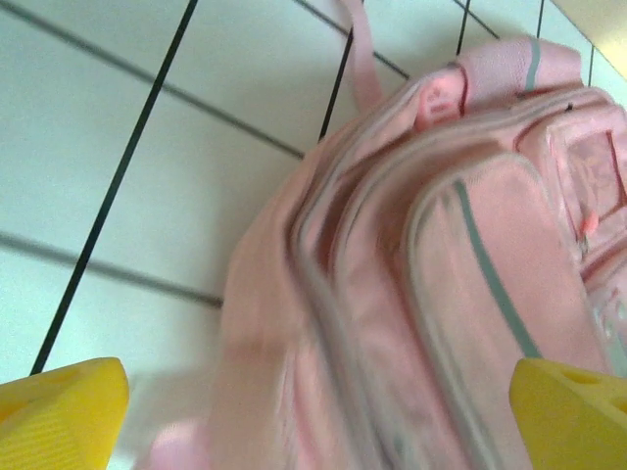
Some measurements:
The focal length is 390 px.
what is distance of the spot at pixel x=221, y=46 to the camera
Measure in cm. Number only.
22.4
Depth of the spot at pixel x=198, y=448 from the viewer, in cm? Number only.
19.7
Relative to the camera, is the spot at pixel x=337, y=87 nearer than the spot at pixel x=116, y=89?
No.
the depth at the spot at pixel x=296, y=120, in cm? Number only.
24.4
Work out how far the spot at pixel x=113, y=413 is from the camera's viewpoint. Measure in cm. Number only.
8.8
How far is the spot at pixel x=552, y=387 from me, looking through this camera, in cm? Number only.
8.0
distance from the spot at pixel x=116, y=89 to the spot at pixel x=198, y=448, in cm? Number only.
18.8
